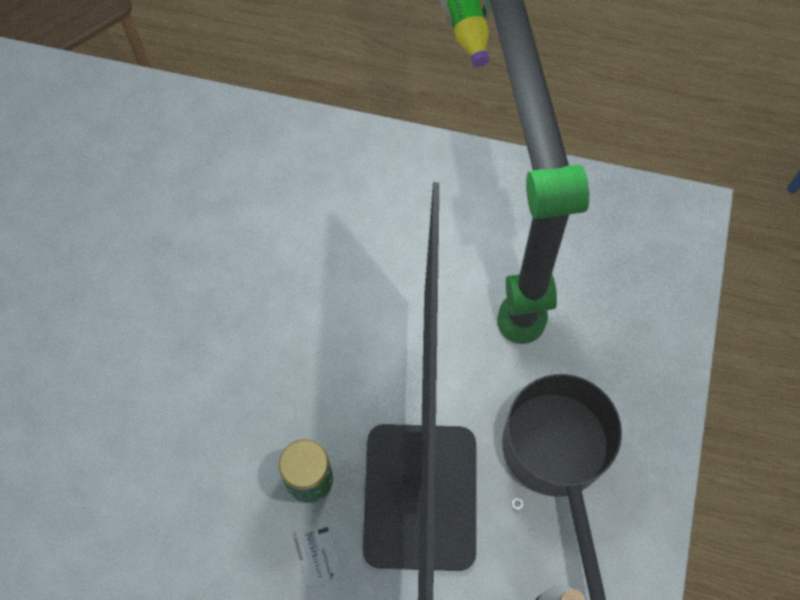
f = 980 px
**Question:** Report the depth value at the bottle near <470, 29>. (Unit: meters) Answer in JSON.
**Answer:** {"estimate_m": 1.68}

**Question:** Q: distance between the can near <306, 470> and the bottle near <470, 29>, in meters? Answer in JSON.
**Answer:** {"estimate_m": 0.80}

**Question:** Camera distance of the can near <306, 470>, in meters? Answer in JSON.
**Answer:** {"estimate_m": 1.41}

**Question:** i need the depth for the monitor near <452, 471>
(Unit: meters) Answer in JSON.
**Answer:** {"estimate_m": 1.51}

